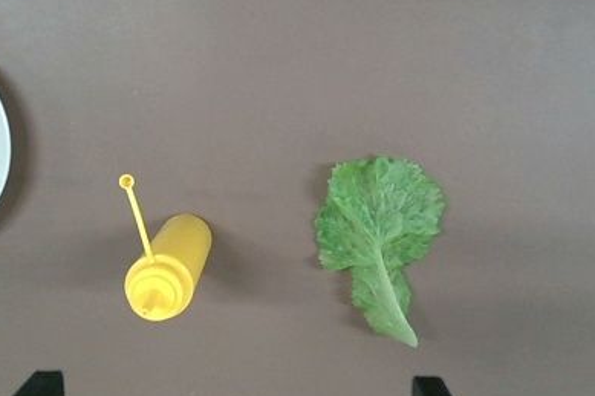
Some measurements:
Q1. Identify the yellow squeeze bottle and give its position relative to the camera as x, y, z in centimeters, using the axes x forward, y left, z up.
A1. (39.6, 8.1, -7.1)

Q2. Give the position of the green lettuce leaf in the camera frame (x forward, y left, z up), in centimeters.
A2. (52.8, -8.6, -3.9)

